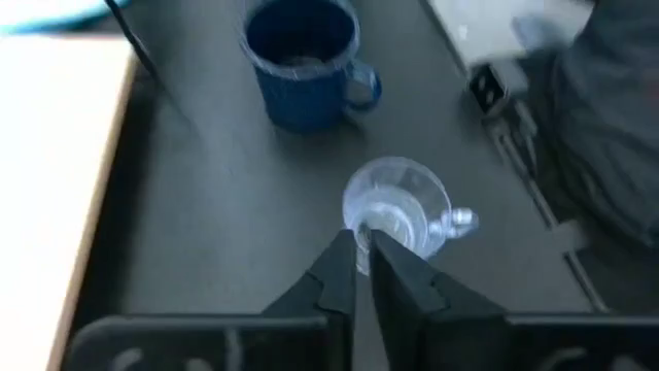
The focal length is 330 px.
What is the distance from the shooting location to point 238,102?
0.353m

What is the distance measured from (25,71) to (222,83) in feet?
0.575

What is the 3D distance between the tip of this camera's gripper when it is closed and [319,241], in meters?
0.196

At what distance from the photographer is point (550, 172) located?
0.339m

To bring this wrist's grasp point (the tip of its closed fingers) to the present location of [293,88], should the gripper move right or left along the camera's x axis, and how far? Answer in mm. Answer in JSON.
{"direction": "left", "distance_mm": 41}

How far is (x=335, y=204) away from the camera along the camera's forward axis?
31.6 centimetres

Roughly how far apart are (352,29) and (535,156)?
227 mm

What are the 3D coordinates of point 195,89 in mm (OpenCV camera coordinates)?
(-147, -107, 356)

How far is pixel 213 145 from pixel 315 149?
0.102 metres

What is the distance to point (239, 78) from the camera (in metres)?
0.365

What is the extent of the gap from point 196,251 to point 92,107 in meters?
0.160

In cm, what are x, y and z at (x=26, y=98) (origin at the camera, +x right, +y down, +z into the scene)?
(-27.5, -8.1, 29.7)

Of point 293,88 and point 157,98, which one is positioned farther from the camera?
point 157,98

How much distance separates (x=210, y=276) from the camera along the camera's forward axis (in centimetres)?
28.5

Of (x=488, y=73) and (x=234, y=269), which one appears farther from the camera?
(x=488, y=73)

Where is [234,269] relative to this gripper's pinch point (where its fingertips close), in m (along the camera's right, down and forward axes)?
(-0.095, 0.051, 0.179)

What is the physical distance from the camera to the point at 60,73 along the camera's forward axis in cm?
30.8

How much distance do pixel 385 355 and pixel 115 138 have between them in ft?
0.971

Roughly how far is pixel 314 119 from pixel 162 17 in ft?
0.788

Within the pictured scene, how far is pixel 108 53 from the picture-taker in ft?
1.042

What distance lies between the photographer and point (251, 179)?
0.321 m

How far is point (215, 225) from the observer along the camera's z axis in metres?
0.303

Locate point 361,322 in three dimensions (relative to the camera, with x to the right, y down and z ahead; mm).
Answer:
(25, 111, 276)

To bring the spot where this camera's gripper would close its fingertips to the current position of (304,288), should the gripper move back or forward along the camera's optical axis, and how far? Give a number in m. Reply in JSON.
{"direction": "back", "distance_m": 0.042}

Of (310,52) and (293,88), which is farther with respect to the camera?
(310,52)
